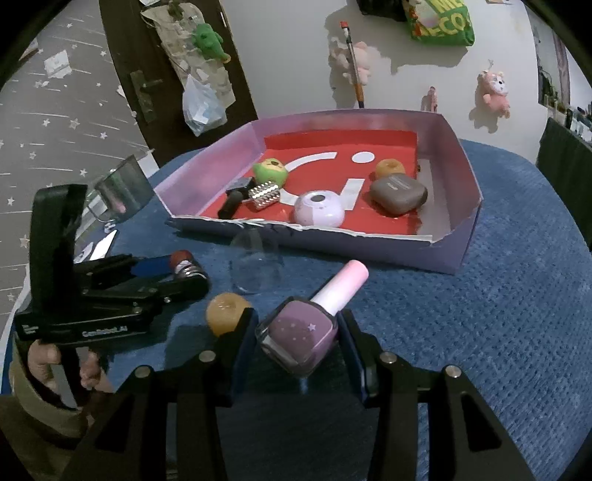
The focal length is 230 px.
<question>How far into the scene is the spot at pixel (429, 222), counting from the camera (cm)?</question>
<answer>18.0 centimeters</answer>
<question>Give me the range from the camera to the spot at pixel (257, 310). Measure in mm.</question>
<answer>164 millimeters</answer>
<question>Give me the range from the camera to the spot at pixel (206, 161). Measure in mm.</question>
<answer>289 millimeters</answer>
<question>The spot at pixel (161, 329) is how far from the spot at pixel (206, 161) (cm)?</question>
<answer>23.5 centimeters</answer>
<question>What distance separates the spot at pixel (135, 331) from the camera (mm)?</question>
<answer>110 millimeters</answer>
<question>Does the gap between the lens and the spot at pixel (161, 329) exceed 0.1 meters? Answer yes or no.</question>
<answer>yes</answer>
